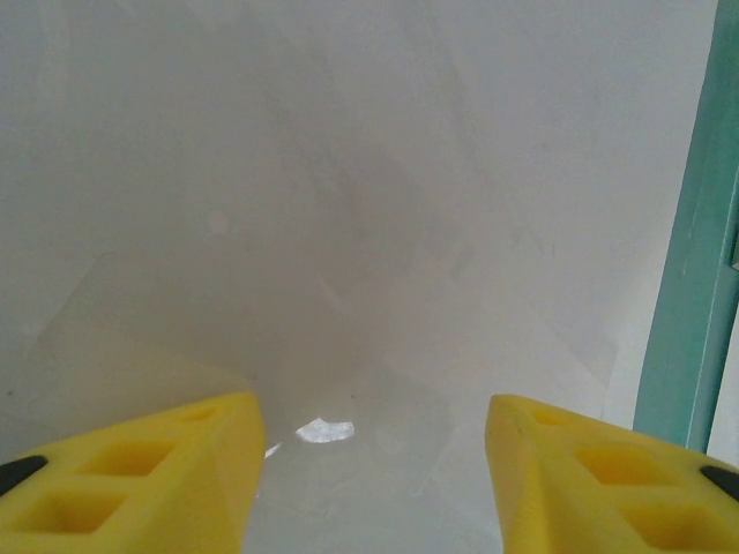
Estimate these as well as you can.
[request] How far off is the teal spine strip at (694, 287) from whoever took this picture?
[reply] 17.2 cm
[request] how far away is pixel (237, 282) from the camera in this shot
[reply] 8.5 cm
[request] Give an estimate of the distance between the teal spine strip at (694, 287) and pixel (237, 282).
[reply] 17.3 cm
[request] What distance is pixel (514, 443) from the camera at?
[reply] 7.8 cm
